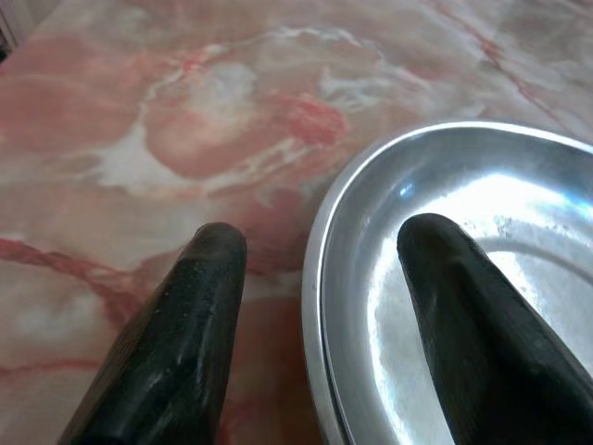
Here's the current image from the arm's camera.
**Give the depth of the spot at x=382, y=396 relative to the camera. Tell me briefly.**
11.8 centimetres, roughly.

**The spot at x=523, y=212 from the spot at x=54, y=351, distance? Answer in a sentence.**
It comes to 19.1 centimetres.

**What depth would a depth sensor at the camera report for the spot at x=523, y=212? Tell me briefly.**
Maybe 17.3 centimetres.

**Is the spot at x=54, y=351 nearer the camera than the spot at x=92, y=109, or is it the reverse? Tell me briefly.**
The spot at x=54, y=351, it seems.

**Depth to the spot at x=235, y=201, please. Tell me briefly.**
15.9 centimetres.

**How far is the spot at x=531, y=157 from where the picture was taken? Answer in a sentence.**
I'd estimate 17.2 centimetres.

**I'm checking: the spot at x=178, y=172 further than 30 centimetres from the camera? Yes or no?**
no

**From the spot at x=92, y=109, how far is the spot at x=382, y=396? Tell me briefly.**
Around 17.5 centimetres, point to point.

